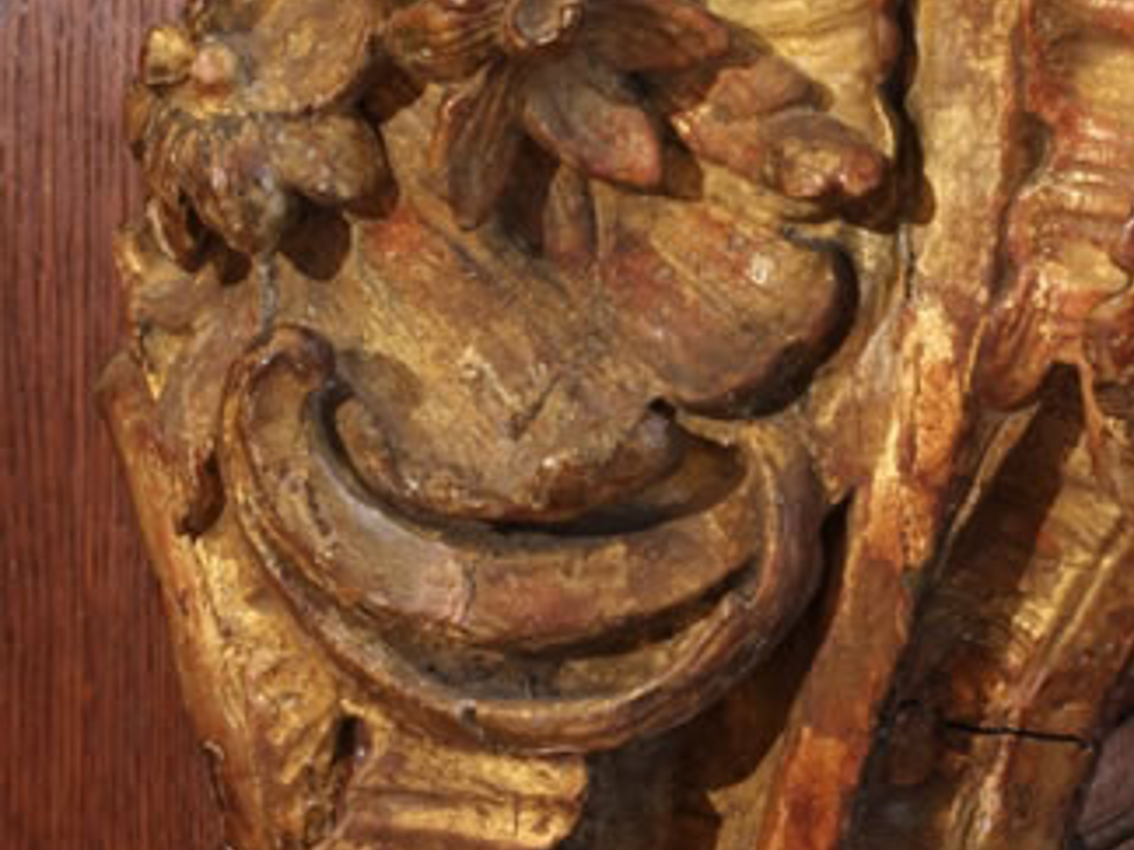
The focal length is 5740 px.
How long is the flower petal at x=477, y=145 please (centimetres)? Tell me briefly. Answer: Measured end to end, the flower petal at x=477, y=145 is approximately 2.6 centimetres.
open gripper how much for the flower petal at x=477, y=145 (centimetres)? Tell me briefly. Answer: From the image, the width of the flower petal at x=477, y=145 is estimated at 1.4 centimetres.
